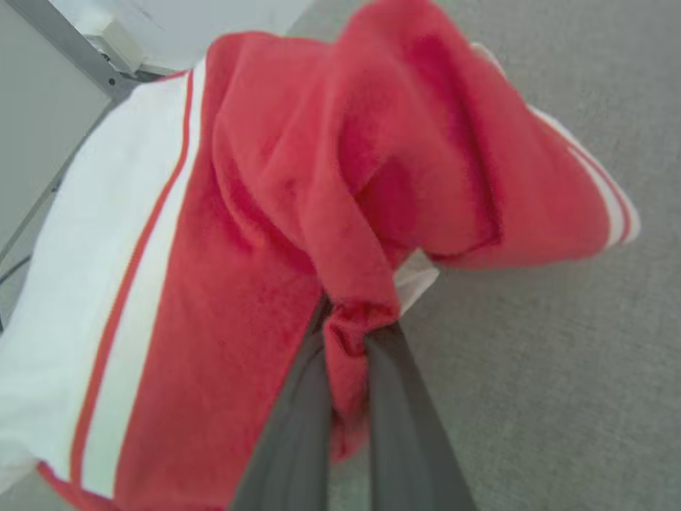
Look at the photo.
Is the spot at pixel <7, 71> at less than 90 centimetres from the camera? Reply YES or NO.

YES.

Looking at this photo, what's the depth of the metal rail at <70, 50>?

56.7 centimetres.

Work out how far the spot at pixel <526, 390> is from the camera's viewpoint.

10.2 centimetres.

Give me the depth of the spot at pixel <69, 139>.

62.7 centimetres.

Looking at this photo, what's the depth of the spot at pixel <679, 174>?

11.8 centimetres.

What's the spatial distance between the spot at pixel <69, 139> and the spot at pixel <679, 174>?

82.7 centimetres.

